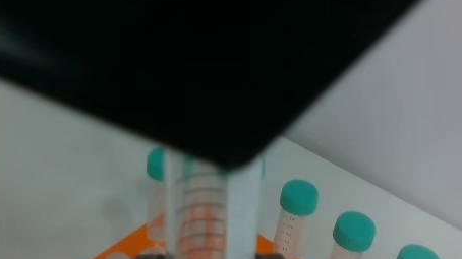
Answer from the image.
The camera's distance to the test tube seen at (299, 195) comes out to 36.3 centimetres.
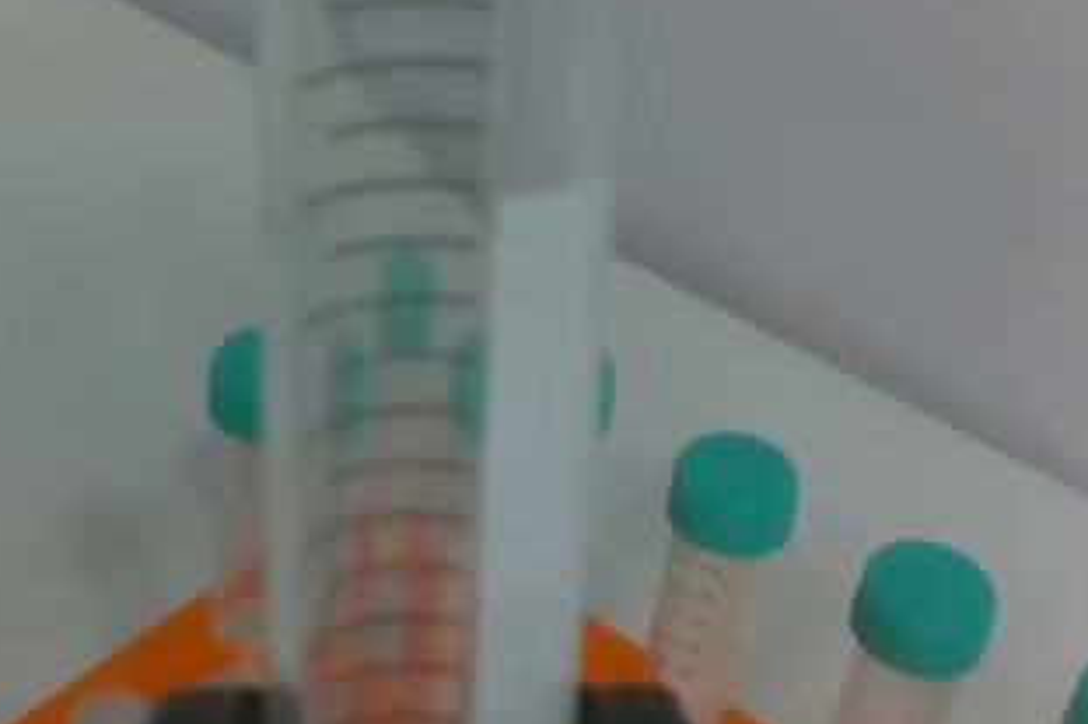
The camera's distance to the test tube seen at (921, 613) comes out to 35.6 centimetres.
